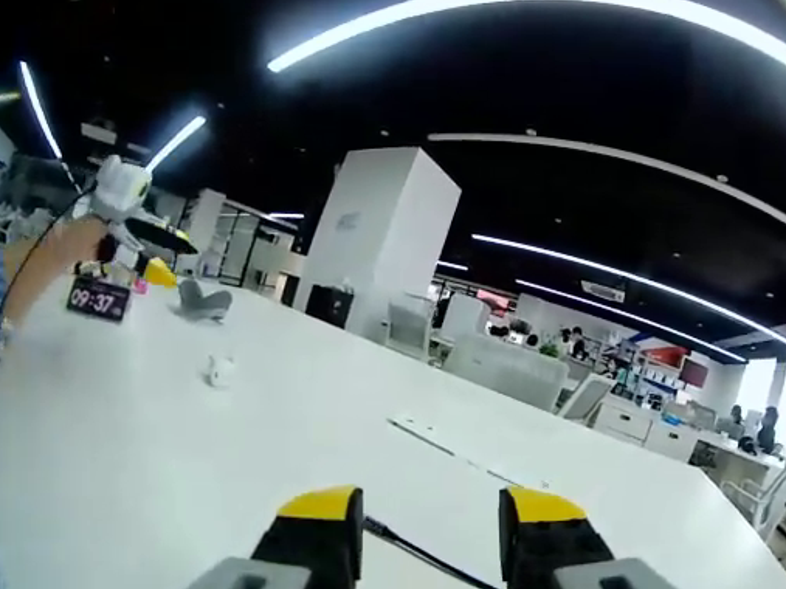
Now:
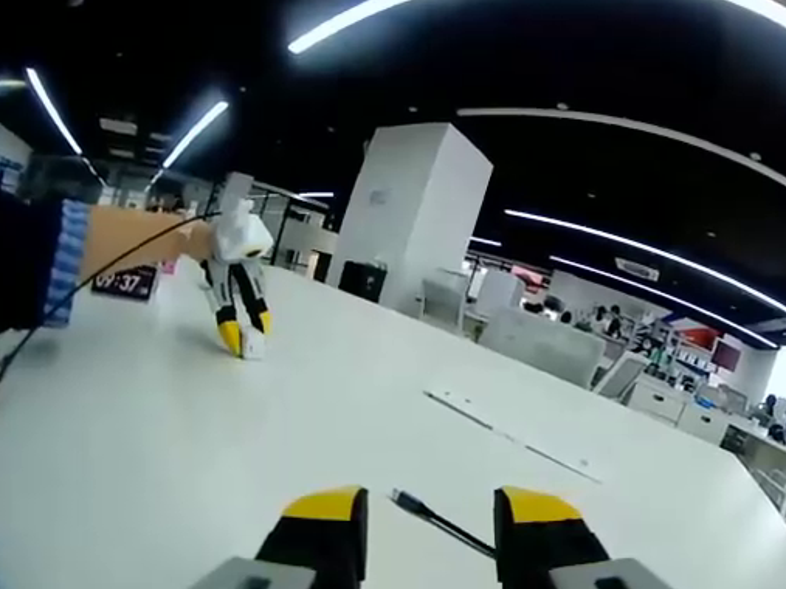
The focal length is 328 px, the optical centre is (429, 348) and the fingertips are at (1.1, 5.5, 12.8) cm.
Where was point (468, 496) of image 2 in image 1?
[432, 520]
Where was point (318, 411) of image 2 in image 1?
[285, 437]
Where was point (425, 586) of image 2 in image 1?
out of view
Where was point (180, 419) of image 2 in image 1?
[155, 442]
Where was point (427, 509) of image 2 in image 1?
[391, 532]
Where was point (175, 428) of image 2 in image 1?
[151, 450]
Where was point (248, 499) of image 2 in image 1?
[222, 520]
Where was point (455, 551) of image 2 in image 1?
[422, 572]
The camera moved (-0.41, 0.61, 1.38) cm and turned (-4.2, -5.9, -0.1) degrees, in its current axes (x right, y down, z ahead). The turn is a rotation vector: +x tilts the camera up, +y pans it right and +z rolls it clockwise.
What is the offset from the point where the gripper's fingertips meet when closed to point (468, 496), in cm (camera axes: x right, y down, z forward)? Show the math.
Same point in image 1: (432, 520)
Lens distortion: too large to triangulate
Estimated depth ≈ 27.3 cm
Right of the camera ≈ 3.6 cm
Down from the camera ≈ 13.4 cm
From the fingertips = (right, down, depth) − fingertips = (3.6, 13.4, 27.3) − (1.1, 5.5, 12.8) = (2.5, 7.9, 14.5) cm
Between the fingers? no
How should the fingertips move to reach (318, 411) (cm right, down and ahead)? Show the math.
Same point in image 1: (285, 437)
Lens distortion: too large to triangulate
Estimated depth ≈ 34.6 cm
Right of the camera ≈ -12.3 cm
Down from the camera ≈ 7.0 cm
From the fingertips = (right, down, depth) − fingertips = (-12.3, 7.0, 34.6) − (1.1, 5.5, 12.8) = (-13.4, 1.5, 21.8) cm
Between the fingers? no
